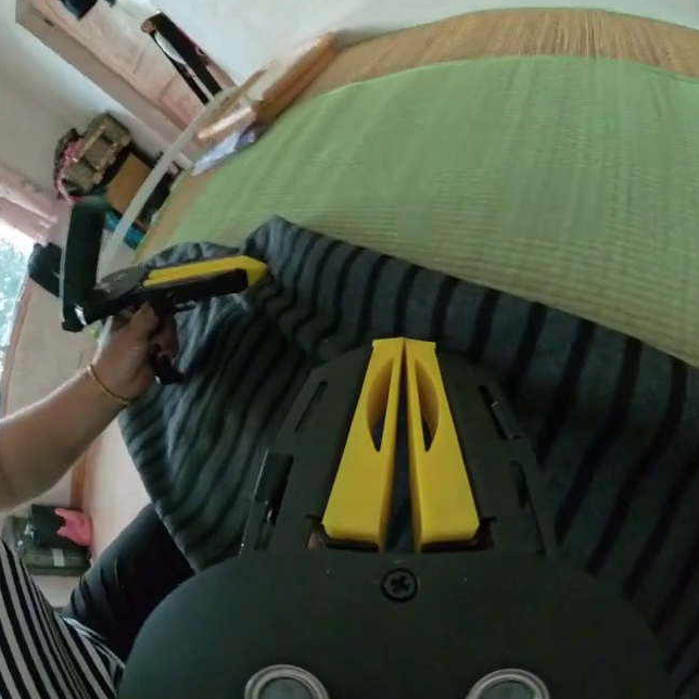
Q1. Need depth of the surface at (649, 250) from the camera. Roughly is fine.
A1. Approx. 6 inches

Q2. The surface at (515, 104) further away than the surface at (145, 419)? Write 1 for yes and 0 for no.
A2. 0

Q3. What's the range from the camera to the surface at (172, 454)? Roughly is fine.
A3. Approx. 14 inches

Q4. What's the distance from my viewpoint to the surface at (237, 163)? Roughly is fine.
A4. Approx. 27 inches

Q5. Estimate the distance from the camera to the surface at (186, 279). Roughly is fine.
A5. Approx. 12 inches

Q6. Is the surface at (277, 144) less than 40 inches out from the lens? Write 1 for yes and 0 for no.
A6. 1

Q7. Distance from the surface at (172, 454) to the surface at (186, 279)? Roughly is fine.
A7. Approx. 9 inches

